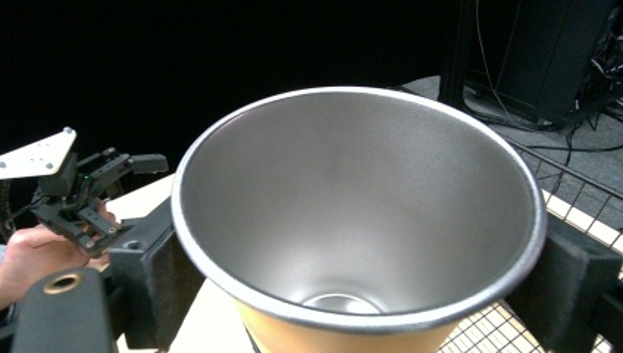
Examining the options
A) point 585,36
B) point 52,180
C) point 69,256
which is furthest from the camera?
point 585,36

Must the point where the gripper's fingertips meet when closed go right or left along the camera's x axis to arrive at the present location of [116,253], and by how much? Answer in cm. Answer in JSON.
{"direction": "left", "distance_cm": 4.6}

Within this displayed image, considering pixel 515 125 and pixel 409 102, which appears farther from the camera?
pixel 515 125

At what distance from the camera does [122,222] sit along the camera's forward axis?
0.33 metres

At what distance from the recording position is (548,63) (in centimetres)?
128.5

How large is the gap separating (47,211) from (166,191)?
7.19 inches

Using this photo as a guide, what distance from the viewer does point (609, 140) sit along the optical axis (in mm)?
1276

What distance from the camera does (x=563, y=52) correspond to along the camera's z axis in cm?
123.4

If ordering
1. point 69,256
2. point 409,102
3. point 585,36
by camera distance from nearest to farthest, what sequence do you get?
point 409,102
point 69,256
point 585,36

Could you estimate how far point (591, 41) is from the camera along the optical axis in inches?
45.43

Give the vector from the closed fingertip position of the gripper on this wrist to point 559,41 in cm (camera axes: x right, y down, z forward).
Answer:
(95.8, -53.4, 111.6)

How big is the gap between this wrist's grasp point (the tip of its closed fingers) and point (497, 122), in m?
1.61

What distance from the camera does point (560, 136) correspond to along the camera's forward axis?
52.30 inches

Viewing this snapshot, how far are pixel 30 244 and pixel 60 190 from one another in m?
0.09

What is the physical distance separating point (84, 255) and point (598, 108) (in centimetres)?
184.8

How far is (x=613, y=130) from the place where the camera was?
1.31m

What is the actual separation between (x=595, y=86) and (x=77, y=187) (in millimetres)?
1819

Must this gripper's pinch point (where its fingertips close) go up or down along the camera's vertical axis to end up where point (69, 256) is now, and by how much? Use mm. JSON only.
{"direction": "down", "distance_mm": 87}

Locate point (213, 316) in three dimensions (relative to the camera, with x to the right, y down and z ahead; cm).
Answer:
(-10.0, 14.4, 32.9)

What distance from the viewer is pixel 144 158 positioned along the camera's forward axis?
395 millimetres

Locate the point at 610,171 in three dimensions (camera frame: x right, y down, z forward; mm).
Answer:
(1109, -23, 1169)

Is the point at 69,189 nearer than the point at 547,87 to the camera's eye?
Yes

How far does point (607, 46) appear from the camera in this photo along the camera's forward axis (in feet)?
4.08

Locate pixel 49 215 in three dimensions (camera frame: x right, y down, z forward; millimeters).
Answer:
(-259, 38, 313)

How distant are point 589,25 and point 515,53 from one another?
255 mm

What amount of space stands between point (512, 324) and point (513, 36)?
1.46 meters

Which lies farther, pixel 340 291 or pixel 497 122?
pixel 497 122
